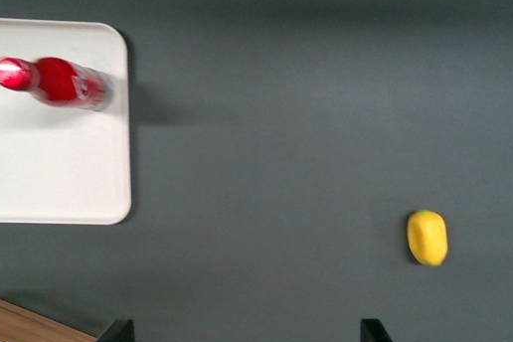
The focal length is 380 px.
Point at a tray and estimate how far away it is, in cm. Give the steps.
Location: (27, 160)
Edge pixels: (37, 21), (37, 222)
Size in pixels = 222 - 21 = 201 px
True size ≈ 26.8 cm
Depth = focal length × true size / size in pixels = 380 × 26.8 / 201 = 50.7 cm
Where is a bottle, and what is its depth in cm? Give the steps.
Location: (56, 81)
Edge pixels: (48, 105), (54, 57)
Size in pixels = √((54 - 48)² + (105 - 57)²) = 48 px
True size ≈ 4.8 cm
Depth = focal length × true size / size in pixels = 380 × 4.8 / 48 = 38.0 cm
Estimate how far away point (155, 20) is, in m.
0.500
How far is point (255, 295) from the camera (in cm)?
57.6
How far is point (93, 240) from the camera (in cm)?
54.6
